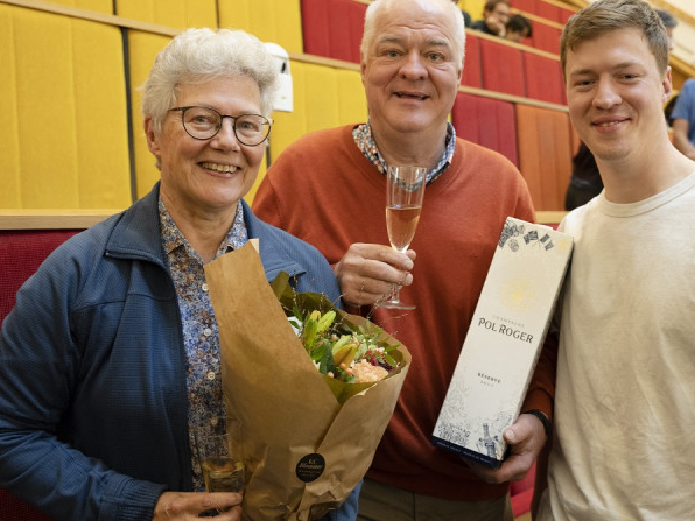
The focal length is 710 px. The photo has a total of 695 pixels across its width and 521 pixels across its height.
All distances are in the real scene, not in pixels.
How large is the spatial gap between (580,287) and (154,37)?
132cm

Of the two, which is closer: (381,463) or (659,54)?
(659,54)

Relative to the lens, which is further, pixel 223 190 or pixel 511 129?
pixel 511 129

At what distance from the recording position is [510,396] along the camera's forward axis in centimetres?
86

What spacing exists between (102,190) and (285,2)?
1.19 meters

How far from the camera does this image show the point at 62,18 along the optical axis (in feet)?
5.27

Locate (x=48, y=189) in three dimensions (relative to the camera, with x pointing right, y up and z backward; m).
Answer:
(-0.65, 0.16, -1.60)

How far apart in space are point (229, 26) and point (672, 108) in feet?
7.24

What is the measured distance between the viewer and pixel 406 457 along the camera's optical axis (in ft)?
3.15

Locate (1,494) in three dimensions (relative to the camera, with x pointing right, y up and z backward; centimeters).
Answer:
(-42, -28, -90)

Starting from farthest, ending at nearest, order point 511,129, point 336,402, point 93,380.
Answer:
point 511,129, point 93,380, point 336,402

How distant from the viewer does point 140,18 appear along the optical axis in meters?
2.27

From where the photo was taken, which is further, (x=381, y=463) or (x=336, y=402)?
(x=381, y=463)

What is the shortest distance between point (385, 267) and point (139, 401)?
300 millimetres

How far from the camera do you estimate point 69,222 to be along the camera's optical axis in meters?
0.97

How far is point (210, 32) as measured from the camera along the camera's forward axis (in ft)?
2.63

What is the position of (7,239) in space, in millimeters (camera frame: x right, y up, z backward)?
(-423, 27, -912)

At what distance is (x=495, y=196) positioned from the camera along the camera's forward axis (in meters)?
1.03

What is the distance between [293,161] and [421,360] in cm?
35

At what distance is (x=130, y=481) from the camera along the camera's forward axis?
28.0 inches

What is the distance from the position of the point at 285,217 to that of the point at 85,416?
0.42 metres

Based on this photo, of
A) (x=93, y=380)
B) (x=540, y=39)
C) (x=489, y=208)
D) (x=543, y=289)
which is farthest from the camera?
(x=540, y=39)

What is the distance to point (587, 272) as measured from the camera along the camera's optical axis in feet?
2.79
